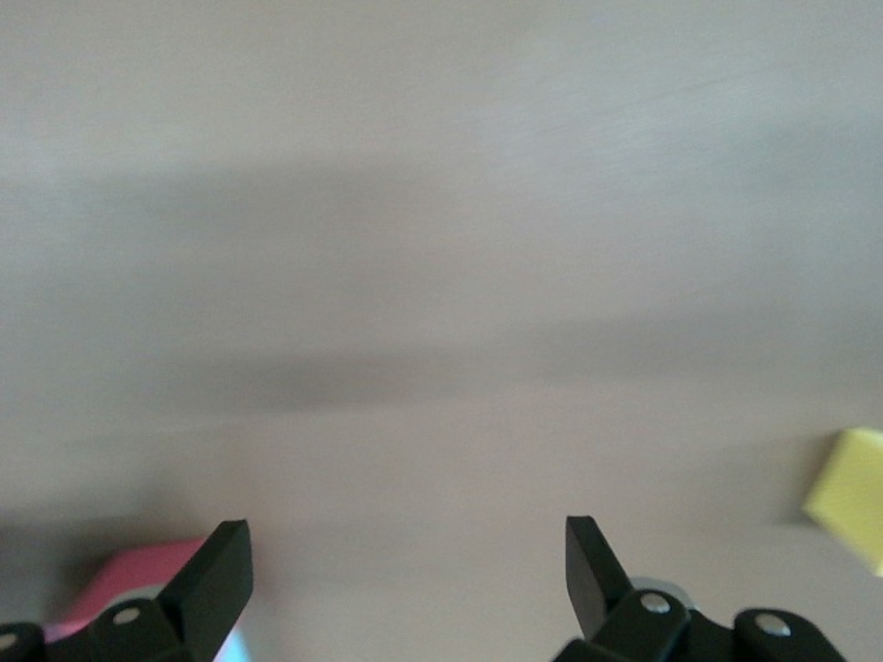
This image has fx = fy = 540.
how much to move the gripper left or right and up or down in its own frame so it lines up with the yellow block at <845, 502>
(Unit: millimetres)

252 millimetres right and 59 millimetres down

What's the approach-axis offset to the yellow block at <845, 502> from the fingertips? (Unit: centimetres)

~14.5 centimetres

